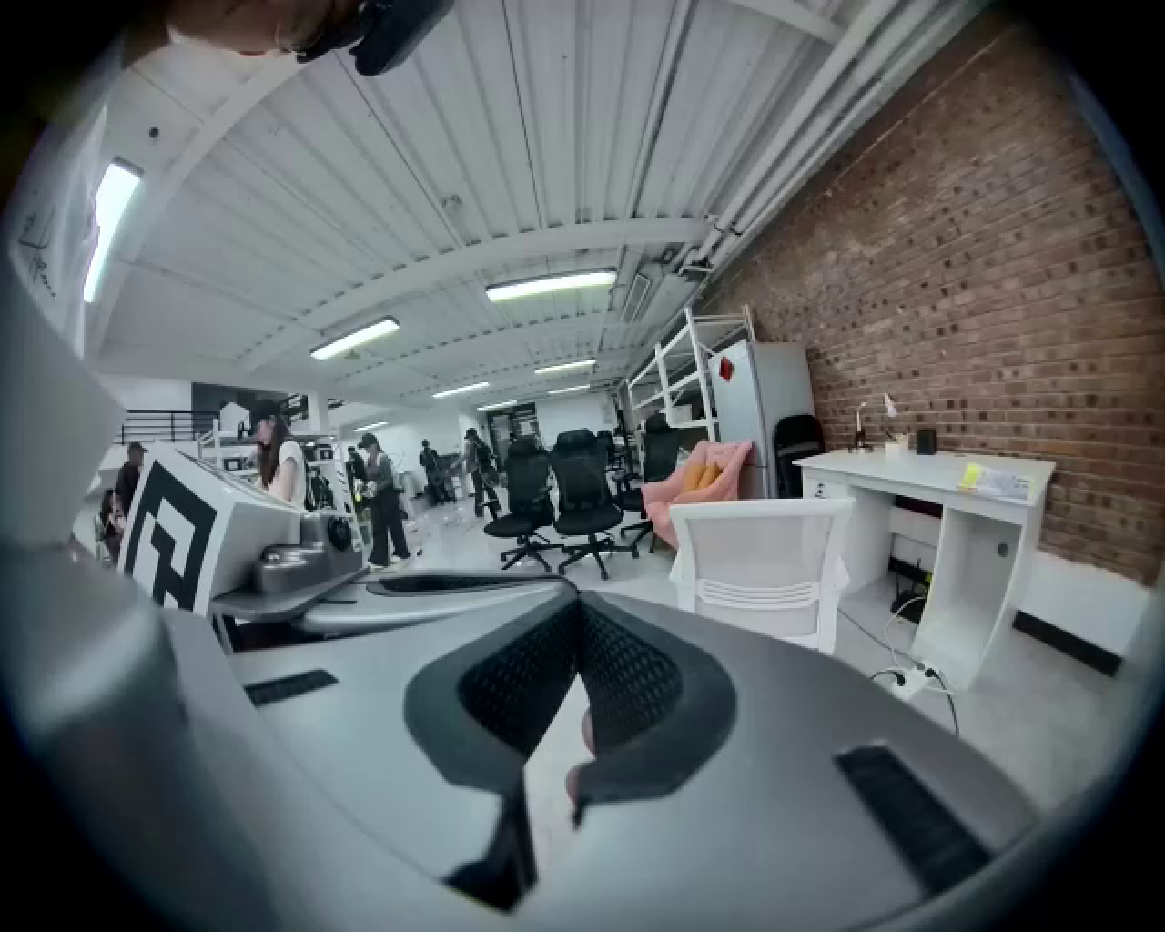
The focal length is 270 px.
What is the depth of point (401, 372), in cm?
421.8
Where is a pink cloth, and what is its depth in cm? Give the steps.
Pixel: (665, 494)
Edges: (652, 520), (751, 443)
Span in pixels = sqrt((751 - 652)**2 + (520 - 443)**2) = 125 px
True span ~ 88.5 cm
Depth = focal length * true span / span in pixels = 270 * 88.5 / 125 = 191.2 cm
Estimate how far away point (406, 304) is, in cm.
259.8
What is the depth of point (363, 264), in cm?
172.7
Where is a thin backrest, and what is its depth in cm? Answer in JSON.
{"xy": [761, 568], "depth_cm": 65.5}
